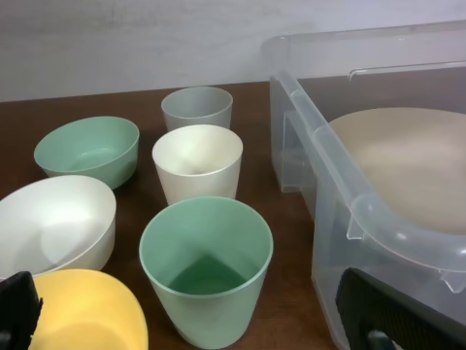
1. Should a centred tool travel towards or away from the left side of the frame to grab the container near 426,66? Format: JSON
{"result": "away from"}
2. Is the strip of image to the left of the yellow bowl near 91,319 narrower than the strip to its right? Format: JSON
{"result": "yes"}
